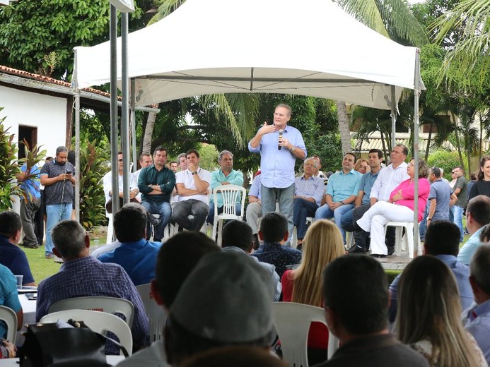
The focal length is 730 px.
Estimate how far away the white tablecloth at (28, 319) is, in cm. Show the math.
Edge pixels: (23, 294), (20, 346)
Actual size ≈ 31.2 cm
Size in pixels = √((23 - 20)² + (346 - 294)²) = 52 px
Depth = focal length · actual size / size in pixels = 730 · 31.2 / 52 = 438.0 cm
